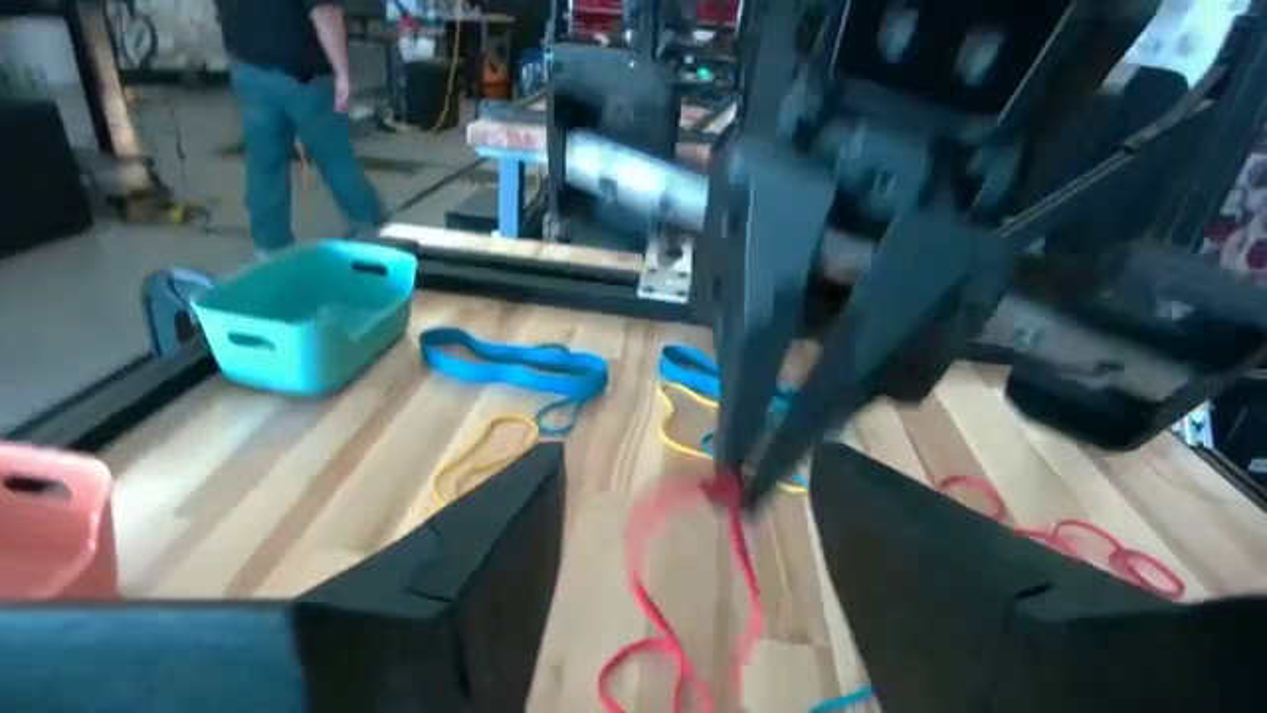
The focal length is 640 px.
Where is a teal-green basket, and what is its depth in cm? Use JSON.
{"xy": [337, 288], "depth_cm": 53.9}
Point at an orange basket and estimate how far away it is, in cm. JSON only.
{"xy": [46, 533], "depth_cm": 28.2}
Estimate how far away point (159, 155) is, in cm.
384.4
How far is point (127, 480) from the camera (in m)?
0.346
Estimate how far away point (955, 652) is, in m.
0.068
